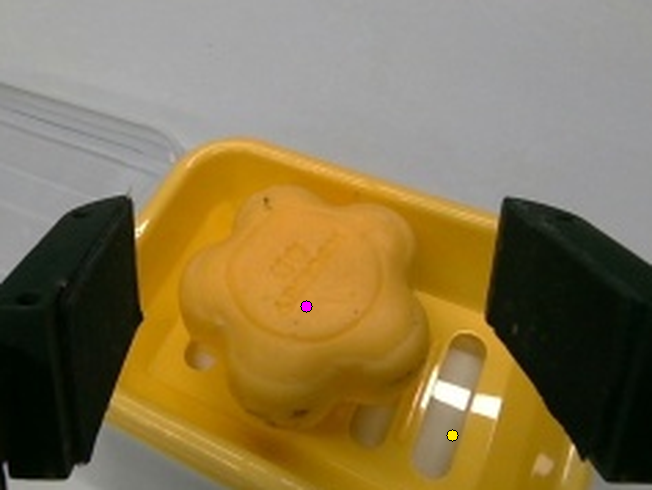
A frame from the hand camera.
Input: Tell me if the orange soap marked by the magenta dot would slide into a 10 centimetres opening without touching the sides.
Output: Yes.
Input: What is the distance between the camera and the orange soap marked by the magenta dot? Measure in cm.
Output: Maybe 14.3 centimetres.
